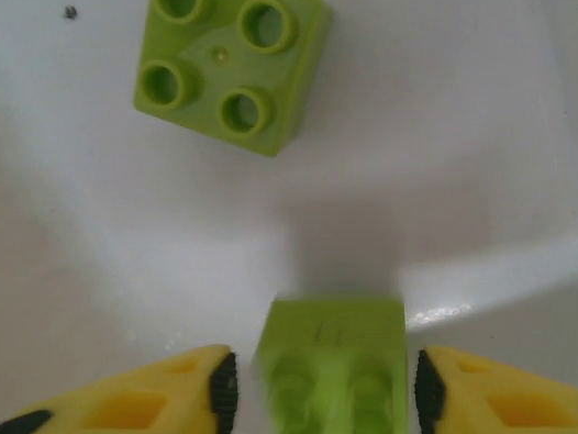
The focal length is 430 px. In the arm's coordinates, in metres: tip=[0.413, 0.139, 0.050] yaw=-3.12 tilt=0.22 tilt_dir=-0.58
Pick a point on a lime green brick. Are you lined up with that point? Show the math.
Lime green brick: pixel (234, 41)
Going straight down, the gripper lands at: (327, 364)
Gap right in the picture ≈ -0.019 m
Gap up in the picture ≈ 0.066 m
Picture right, in the arm's axes = (cos(yaw), sin(yaw)) = (cos(-3.12), sin(-3.12)) = (-1.000, -0.022)
Picture up, in the arm's axes = (-sin(yaw), cos(yaw)) = (0.022, -1.000)
Move = gap right * picture right + gap up * picture up = -0.019 * (-1.000, -0.022) + 0.066 * (0.022, -1.000) = (0.020, -0.066) m
Goal = tip + move = (0.413, 0.139) + (0.020, -0.066) = (0.433, 0.073) m
Distance to move = sqrt(0.020^2 + (-0.066)^2) = 0.069 m
Lined up (within 0.02 m)? 0.069 >= 0.02, so no
